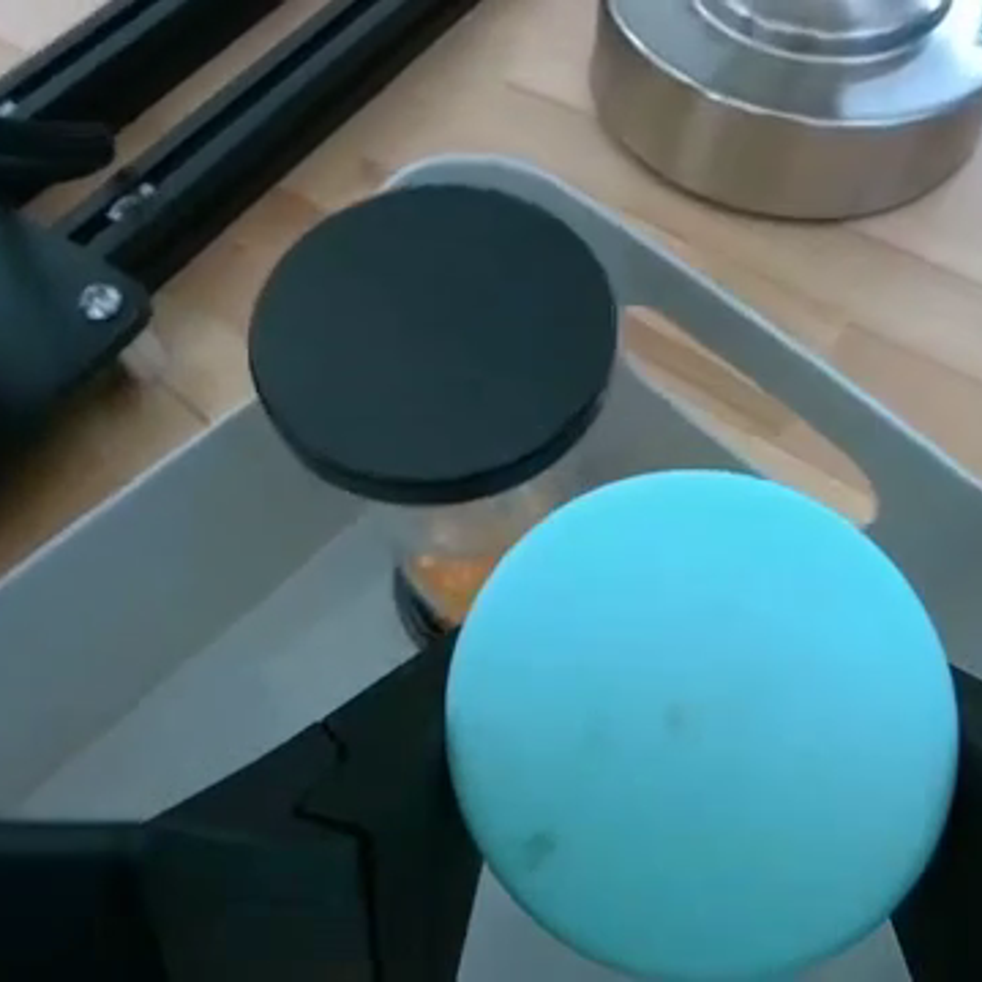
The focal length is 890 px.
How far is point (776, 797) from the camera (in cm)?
7.1
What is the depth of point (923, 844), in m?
0.07
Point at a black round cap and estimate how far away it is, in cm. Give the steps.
Position in the image: (432, 336)
Endpoints: (252, 345), (615, 345)
Size in the image = 615 - 252 = 363 px
Real size ≈ 4.6 cm
Depth = focal length · real size / size in the image = 890 · 4.6 / 363 = 11.3 cm
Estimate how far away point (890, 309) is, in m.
0.25
